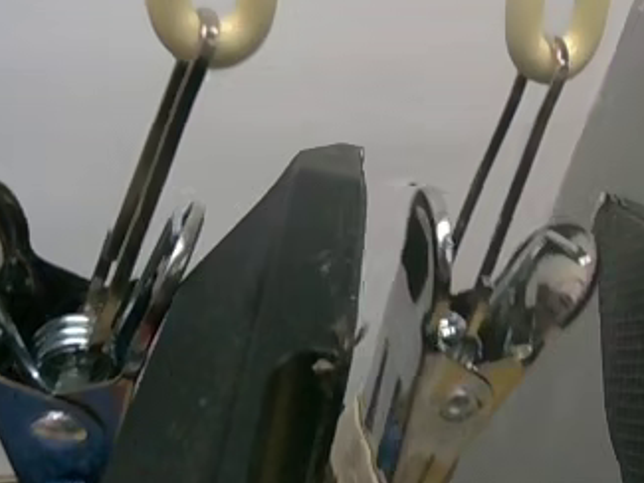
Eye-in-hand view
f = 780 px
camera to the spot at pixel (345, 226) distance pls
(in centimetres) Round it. Approximately 8 cm
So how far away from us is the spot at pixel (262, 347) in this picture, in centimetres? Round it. Approximately 7 cm
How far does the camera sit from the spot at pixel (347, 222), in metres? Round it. Approximately 0.08 m
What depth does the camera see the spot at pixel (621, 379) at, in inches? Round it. Approximately 3 in
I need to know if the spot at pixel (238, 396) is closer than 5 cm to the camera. No
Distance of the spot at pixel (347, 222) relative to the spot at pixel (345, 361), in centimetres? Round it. Approximately 2 cm
